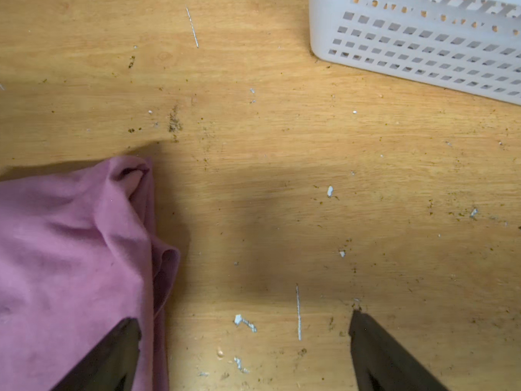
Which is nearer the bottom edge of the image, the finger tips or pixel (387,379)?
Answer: Pixel (387,379) is closer to the bottom edge than the finger tips.
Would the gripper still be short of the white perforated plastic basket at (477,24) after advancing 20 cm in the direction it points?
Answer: No
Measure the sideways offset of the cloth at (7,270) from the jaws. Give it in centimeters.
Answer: 14.6 cm left or so.
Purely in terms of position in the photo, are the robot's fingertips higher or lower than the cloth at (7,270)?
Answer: The robot's fingertips are lower in the photo.
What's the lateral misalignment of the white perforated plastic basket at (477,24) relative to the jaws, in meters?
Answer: Something like 0.147 m right.
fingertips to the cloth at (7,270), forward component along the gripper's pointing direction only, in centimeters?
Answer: 6.0 cm from the fingertips.
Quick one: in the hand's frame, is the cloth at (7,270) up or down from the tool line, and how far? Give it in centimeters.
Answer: Go 3.1 cm down.
